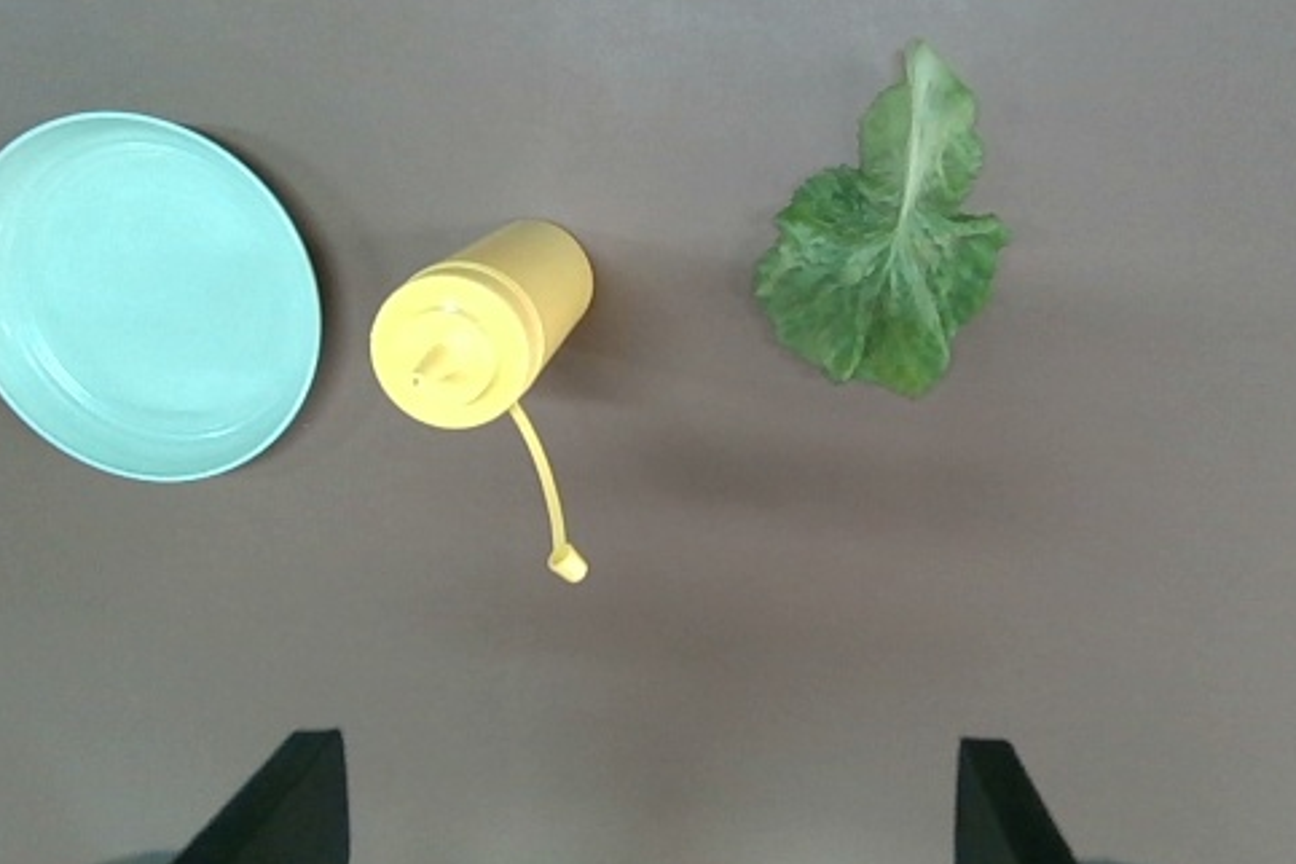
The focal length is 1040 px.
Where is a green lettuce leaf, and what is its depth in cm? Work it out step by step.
Location: (886, 242)
Endpoints: (807, 361), (981, 142)
Apparent size = sqrt((981 - 807)^2 + (361 - 142)^2) = 280 px
Real size: about 14.1 cm
Depth = focal length * real size / apparent size = 1040 * 14.1 / 280 = 52.4 cm
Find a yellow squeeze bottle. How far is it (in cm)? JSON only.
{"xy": [481, 323], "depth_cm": 39.1}
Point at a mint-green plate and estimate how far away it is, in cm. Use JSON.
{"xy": [138, 291], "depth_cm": 56.4}
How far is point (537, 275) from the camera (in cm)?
45.3
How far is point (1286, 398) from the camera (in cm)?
55.0
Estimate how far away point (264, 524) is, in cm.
60.4
